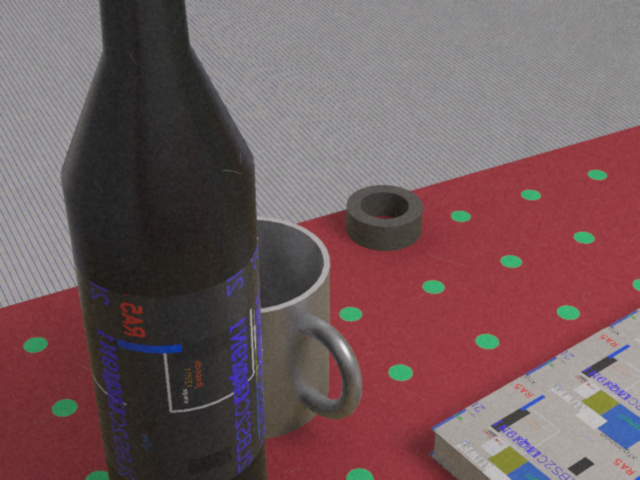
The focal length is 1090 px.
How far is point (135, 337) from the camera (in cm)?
43.2
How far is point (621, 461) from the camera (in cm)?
52.6
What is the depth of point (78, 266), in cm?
43.3
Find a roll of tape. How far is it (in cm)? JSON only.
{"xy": [384, 206], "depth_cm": 73.1}
